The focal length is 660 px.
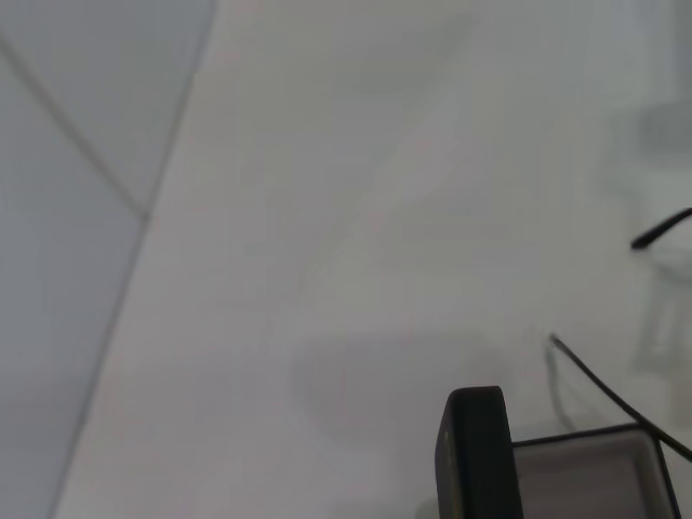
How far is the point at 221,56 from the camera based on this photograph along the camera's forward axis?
21.88 inches

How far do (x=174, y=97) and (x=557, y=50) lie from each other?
28.0 cm

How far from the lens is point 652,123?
0.367 meters

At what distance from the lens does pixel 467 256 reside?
0.357 m

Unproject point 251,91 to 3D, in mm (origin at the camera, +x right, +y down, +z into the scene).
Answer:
(-68, -133, 513)

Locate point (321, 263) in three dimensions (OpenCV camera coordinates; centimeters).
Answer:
(-1.0, 0.1, 38.8)

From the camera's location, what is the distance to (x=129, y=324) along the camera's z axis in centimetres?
40.7

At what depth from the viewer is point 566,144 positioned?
379mm

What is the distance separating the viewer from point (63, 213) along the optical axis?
14.71 inches

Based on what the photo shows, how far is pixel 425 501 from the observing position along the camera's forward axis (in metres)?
0.290

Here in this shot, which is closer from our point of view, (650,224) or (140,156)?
(650,224)

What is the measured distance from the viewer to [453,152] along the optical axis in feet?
1.327

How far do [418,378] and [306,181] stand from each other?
166 millimetres

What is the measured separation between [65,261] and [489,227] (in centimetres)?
23.6

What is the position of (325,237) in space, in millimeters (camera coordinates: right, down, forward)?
(-8, -15, 399)

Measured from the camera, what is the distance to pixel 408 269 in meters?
0.365

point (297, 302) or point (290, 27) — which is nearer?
point (297, 302)

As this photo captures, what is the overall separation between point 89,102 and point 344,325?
212 millimetres

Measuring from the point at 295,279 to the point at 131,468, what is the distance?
13.5cm

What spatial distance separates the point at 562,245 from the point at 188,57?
1.140 ft

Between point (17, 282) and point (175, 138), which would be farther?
point (175, 138)
